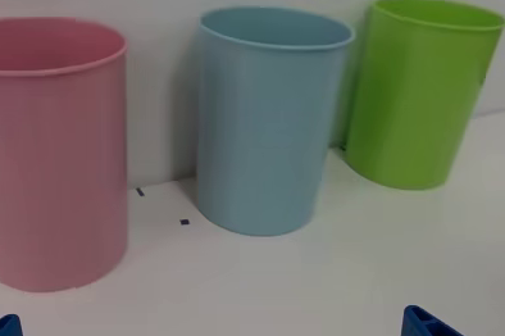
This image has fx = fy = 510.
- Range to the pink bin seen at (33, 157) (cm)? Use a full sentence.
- From where the picture was taken, the pink bin seen at (33, 157) is about 41.0 centimetres away.
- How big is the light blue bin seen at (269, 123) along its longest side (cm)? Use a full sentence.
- Based on the photo, the length of the light blue bin seen at (269, 123) is estimated at 26.8 centimetres.
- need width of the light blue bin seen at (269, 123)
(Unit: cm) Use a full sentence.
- The true width of the light blue bin seen at (269, 123) is 14.7 centimetres.
